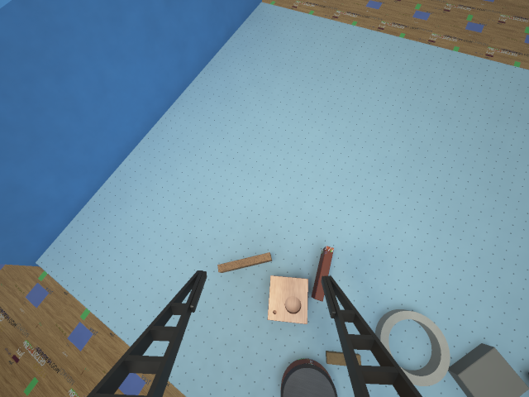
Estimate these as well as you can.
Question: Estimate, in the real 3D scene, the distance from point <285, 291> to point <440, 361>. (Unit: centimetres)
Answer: 25 cm

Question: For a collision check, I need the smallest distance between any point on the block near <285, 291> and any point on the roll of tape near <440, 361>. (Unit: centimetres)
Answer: 12 cm

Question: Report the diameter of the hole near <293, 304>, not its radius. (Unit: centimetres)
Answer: 3 cm

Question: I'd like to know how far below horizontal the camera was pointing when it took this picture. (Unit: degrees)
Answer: 68°

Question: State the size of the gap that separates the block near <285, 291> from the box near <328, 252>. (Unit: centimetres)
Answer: 1 cm

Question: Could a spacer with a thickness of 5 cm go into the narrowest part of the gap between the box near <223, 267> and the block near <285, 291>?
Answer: no

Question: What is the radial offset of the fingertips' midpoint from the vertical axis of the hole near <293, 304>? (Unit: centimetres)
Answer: 4 cm

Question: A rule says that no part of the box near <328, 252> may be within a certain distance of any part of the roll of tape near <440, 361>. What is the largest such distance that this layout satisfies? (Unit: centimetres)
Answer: 10 cm

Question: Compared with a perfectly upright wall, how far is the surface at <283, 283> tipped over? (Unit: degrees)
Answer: 90°

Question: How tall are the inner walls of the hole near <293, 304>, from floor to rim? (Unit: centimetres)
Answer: 2 cm

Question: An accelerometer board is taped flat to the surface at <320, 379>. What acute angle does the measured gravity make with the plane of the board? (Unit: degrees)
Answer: 89°

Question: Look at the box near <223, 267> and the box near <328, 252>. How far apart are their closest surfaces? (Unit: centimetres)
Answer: 9 cm

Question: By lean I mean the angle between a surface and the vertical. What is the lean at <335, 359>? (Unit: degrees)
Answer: 90°

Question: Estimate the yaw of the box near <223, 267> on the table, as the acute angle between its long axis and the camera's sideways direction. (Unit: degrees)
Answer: 12°

